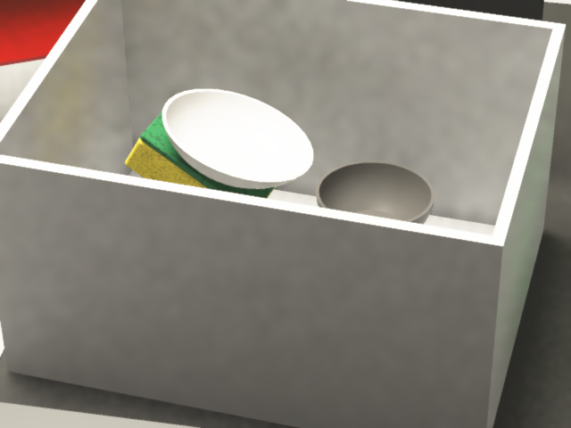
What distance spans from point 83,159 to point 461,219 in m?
0.350

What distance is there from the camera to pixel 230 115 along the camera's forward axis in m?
1.454

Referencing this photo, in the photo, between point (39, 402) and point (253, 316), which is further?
point (39, 402)

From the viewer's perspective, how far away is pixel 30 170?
1.304 meters

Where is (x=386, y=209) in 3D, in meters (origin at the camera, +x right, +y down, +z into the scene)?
(0.090, -0.004, 1.546)

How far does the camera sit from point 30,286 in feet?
4.528

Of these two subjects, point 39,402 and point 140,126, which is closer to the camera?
point 39,402

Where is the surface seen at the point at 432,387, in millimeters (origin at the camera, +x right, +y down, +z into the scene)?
(112, 132, 1328)

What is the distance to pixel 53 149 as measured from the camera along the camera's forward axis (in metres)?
1.443

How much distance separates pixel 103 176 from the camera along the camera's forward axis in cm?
129.4

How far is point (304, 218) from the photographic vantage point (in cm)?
126.0

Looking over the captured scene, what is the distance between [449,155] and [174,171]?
10.90 inches

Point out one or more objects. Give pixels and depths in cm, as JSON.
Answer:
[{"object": "bowl", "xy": [236, 138], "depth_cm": 144.8}]

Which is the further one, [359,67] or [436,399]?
[359,67]

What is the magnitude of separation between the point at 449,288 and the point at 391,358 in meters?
0.089

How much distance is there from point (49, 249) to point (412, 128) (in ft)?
1.217

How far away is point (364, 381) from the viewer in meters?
1.344

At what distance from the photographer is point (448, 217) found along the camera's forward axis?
1.598m
